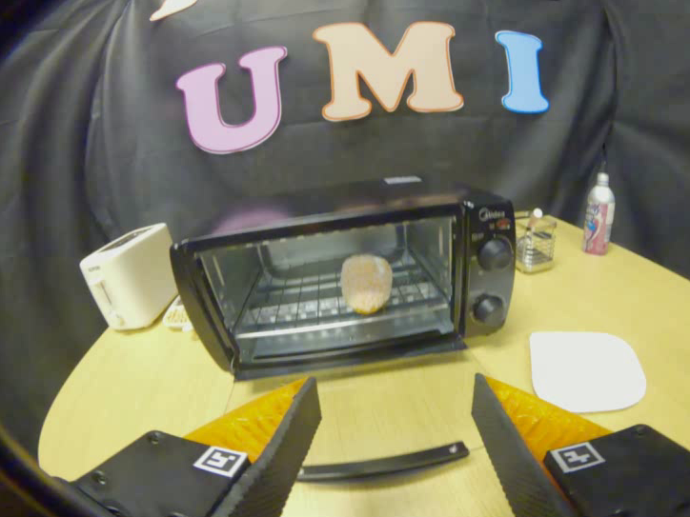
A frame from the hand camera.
distance camera the point at (x=531, y=404)
A rough figure will do. Spell it out.

Four inches

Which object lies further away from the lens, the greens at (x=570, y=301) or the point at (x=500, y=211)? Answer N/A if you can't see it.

N/A

In three-dimensional space, how far apart are the point at (x=483, y=321) and the white square plate at (x=585, y=370)? A rough figure will do. Spell it out. Answer N/A if you can't see it.

Six inches

Camera distance of the point at (x=403, y=494)? A rough figure will do. Spell it out.

Seven inches

